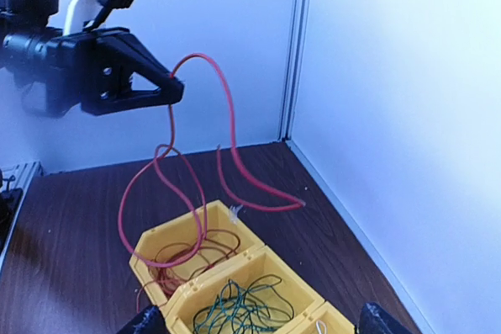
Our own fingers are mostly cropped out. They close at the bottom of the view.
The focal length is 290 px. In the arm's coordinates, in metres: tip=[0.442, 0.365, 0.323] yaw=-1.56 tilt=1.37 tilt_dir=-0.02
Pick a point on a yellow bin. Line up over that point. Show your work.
Yellow bin: at (181, 230)
Where the gripper would land: below the image
Error right in the image ≈ -0.101 m
Error up in the image ≈ 0.261 m
Image right, in the arm's axes = (cos(yaw), sin(yaw)) = (cos(-1.56), sin(-1.56)) = (0.011, -1.000)
Image up, in the arm's axes = (-sin(yaw), cos(yaw)) = (1.000, 0.011)
Move = error right · image right + error up · image up = -0.101 · (0.011, -1.000) + 0.261 · (1.000, 0.011) = (0.260, 0.104) m
New position = tip + move = (0.442, 0.365) + (0.260, 0.104) = (0.702, 0.469) m
Distance to move = √(0.260² + 0.104²) = 0.280 m
Lined up before the move (within 0.02 m)? 0.280 ≥ 0.02, so no
